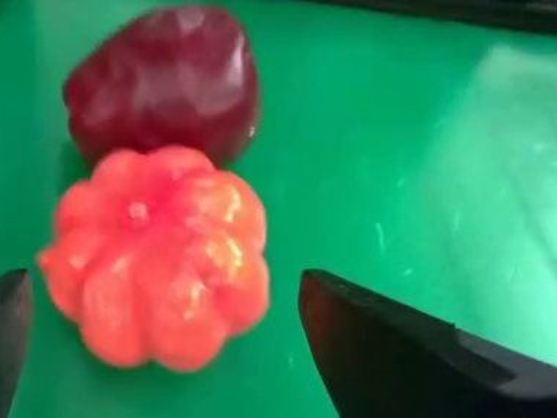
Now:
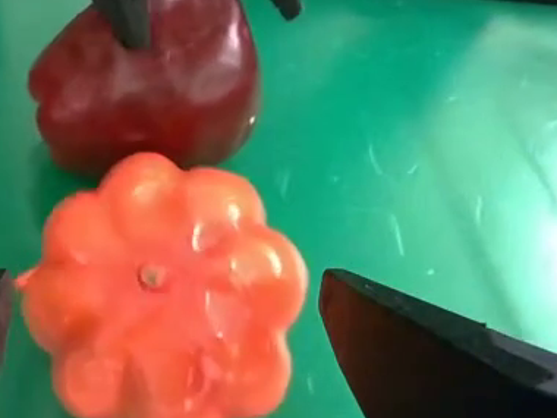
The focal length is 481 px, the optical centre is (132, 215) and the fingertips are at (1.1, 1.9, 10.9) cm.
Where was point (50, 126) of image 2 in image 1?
[80, 132]
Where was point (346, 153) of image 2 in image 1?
[340, 164]
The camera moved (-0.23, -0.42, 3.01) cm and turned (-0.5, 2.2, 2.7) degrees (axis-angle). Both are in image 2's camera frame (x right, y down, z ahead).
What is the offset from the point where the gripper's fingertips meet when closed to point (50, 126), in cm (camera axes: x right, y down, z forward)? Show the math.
Same point in image 1: (80, 132)
Lens distortion: small
Without the rotation = (80, 132) rotated by (0.5, -2.2, -2.7) degrees = (57, 130)
Parallax in x = 57 - 50 = 7 px, too small to triangulate
Estimated depth ~ 17.2 cm
Right of the camera = (x - centre x) * depth / focal length = (50 - 132) * 17.2 / 481 = -2.9 cm
Down from the camera = (y - centre y) * depth / focal length = (126 - 215) * 17.2 / 481 = -3.2 cm
Offset = (right, down, depth) - fingertips = (-2.9, -3.2, 17.2) - (1.1, 1.9, 10.9) = (-4.0, -5.1, 6.3) cm
Would closing now pinch that exact spot? no
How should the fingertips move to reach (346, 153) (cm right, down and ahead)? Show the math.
Same point in image 1: (340, 164)
Lens distortion: small
Without the rotation = (340, 164) rotated by (0.5, -2.2, -2.7) degrees = (316, 151)
Parallax in x = 316 - 346 = -30 px
Pixels from centre = 316 - 132 = 184 px
Depth = (focal length * move right - pixels from centre * move ahead) / parallax = (481 * (-0.23) - 184 * 3.01) / (-30) = (-110.63 - 553.84) / (-30) = -664.47 / (-30) = 22.1 cm
Right of the camera = (x - centre x) * depth / focal length = (346 - 132) * 22.1 / 481 = 9.8 cm
Down from the camera = (y - centre y) * depth / focal length = (153 - 215) * 22.1 / 481 = -2.8 cm
Offset = (right, down, depth) - fingertips = (9.8, -2.8, 22.1) - (1.1, 1.9, 10.9) = (8.7, -4.7, 11.2) cm
Would closing now pinch that exact spot? no
